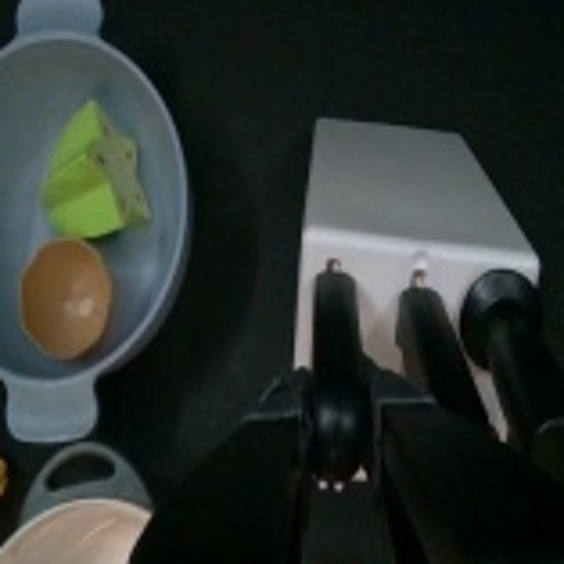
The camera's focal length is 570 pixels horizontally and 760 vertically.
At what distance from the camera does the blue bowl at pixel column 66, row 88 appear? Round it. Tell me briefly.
11 inches.
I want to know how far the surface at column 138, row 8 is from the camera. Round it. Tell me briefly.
Roughly 13 inches from the viewpoint.
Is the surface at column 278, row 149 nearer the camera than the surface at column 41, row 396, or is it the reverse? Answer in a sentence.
It's the surface at column 41, row 396.
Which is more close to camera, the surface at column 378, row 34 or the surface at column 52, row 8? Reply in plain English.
The surface at column 52, row 8, by the look of it.
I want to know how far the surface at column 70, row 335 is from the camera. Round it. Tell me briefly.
11 inches or so.
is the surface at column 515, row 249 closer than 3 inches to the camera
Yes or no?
no
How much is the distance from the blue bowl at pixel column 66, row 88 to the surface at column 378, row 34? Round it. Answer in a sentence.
That's roughly 7 inches.
